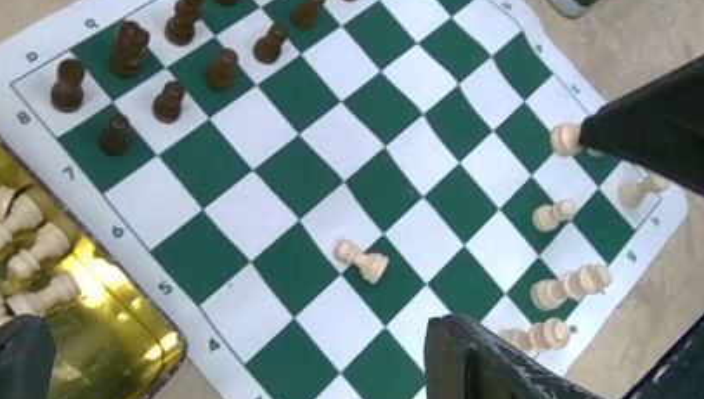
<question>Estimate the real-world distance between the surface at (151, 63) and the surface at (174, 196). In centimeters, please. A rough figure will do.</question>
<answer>approx 8 cm</answer>
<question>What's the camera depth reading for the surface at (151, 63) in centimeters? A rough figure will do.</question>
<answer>40 cm.</answer>
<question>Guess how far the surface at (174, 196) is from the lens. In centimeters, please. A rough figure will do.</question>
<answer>About 38 cm from the camera.</answer>
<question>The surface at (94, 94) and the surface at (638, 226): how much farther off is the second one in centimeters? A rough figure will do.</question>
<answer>The surface at (638, 226) is farther by 13 cm.</answer>
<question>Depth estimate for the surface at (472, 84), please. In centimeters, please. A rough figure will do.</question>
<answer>Roughly 48 cm from the viewpoint.</answer>
